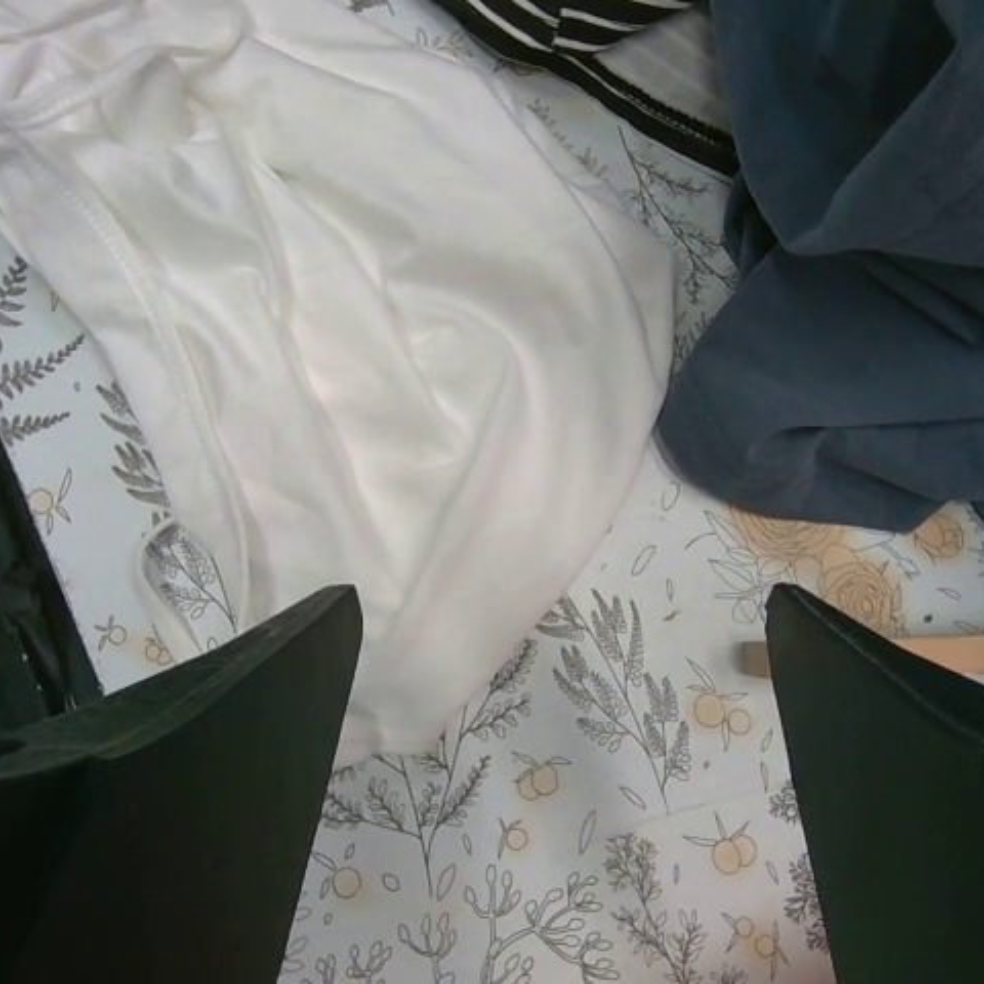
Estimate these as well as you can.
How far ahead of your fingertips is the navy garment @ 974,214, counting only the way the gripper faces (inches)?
3.3 inches ahead.
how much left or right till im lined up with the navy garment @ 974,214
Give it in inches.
About 3.6 inches to the right.
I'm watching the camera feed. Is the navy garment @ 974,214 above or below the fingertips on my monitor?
The navy garment @ 974,214 appears above the fingertips in the image.
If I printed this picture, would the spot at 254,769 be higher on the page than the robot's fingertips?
No.
